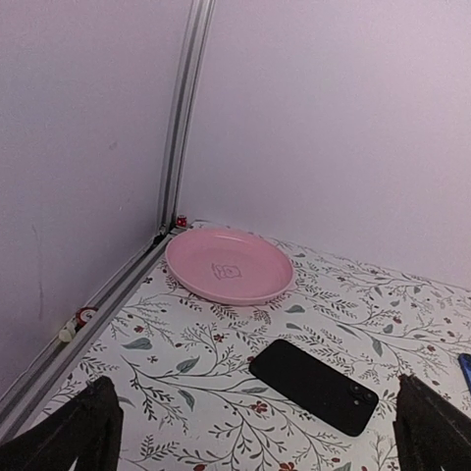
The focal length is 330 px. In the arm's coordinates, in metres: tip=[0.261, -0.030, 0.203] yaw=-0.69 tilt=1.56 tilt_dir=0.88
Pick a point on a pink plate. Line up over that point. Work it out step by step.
Pink plate: at (231, 267)
Spot straight below the gripper: below the picture
Gap right in the picture ≈ 0.002 m
Gap up in the picture ≈ 0.388 m
Picture right, in the arm's axes = (cos(yaw), sin(yaw)) = (cos(-0.69), sin(-0.69)) = (0.771, -0.637)
Picture up, in the arm's axes = (-sin(yaw), cos(yaw)) = (0.637, 0.771)
Move = gap right × picture right + gap up × picture up = 0.002 × (0.771, -0.637) + 0.388 × (0.637, 0.771) = (0.249, 0.298) m
Target = tip + move = (0.261, -0.030) + (0.249, 0.298) = (0.510, 0.268) m
Distance to move = √(0.249² + 0.298²) = 0.388 m
Already lined up (within 0.02 m)? 0.388 ≥ 0.02, so no
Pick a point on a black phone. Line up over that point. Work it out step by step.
Black phone: at (345, 404)
Spot straight below the gripper: below the picture
Gap right in the picture ≈ 0.143 m
Gap up in the picture ≈ 0.147 m
Picture right, in the arm's axes = (cos(yaw), sin(yaw)) = (cos(-0.69), sin(-0.69)) = (0.771, -0.637)
Picture up, in the arm's axes = (-sin(yaw), cos(yaw)) = (0.637, 0.771)
Move = gap right × picture right + gap up × picture up = 0.143 × (0.771, -0.637) + 0.147 × (0.637, 0.771) = (0.204, 0.022) m
Target = tip + move = (0.261, -0.030) + (0.204, 0.022) = (0.465, -0.008) m
Distance to move = √(0.204² + 0.022²) = 0.205 m
Already lined up (within 0.02 m)? 0.205 ≥ 0.02, so no
